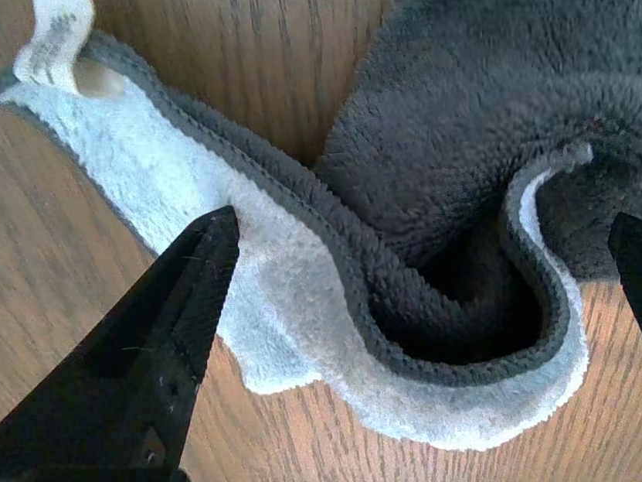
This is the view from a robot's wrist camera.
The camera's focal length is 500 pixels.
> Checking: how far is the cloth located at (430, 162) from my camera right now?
11.7 cm
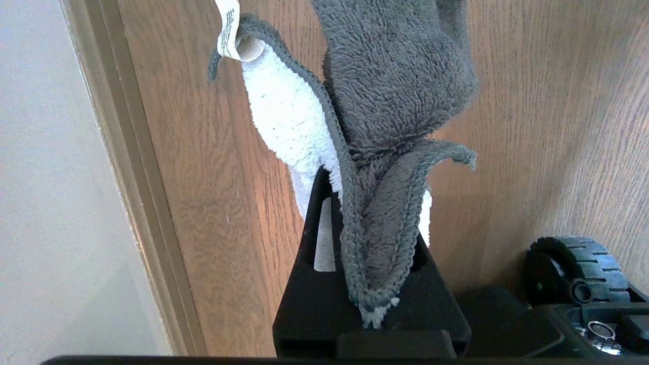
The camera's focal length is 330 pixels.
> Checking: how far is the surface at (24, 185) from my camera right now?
29.0 cm
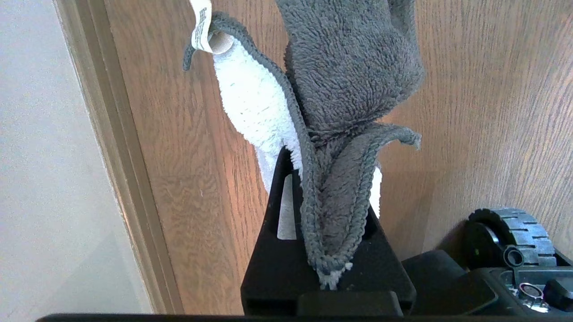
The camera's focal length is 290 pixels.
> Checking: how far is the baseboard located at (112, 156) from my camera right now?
42.2 cm
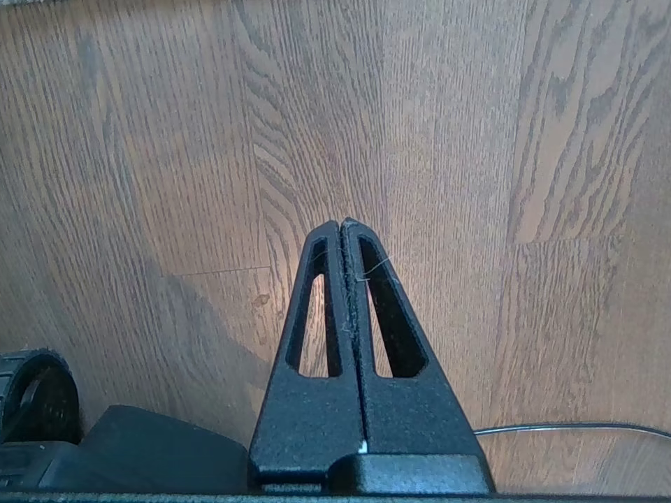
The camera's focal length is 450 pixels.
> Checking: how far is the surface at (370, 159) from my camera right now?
43.8 cm
